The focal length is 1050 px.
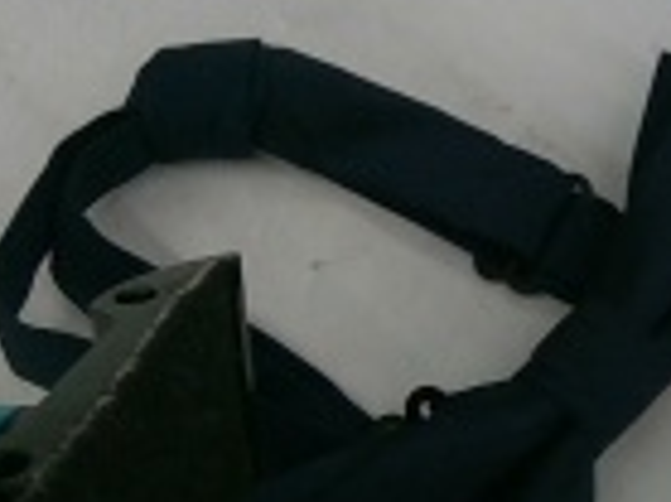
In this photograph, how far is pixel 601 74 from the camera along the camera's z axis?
0.580 feet

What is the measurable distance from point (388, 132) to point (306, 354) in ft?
0.12

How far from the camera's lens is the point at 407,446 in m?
0.14

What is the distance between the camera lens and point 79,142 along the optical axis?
164 mm

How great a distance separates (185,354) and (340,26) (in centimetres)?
11.1

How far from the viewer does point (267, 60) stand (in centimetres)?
17.1

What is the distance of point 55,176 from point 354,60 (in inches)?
2.16

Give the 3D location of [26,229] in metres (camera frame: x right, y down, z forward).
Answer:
(-0.040, -0.003, 0.150)

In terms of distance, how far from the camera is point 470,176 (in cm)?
16.6

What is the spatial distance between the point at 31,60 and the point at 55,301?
49 mm

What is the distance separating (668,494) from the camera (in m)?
0.15

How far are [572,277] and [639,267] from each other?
1.8 centimetres

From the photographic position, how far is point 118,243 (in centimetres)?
16.2

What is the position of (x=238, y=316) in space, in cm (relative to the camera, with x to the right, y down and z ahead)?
(-0.8, 0.6, 10.1)

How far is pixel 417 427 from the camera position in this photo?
0.14 metres

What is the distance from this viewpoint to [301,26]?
19.0 cm

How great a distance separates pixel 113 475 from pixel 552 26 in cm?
13.0

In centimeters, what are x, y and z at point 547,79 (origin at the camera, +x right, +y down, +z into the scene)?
(3.7, -3.0, 17.8)
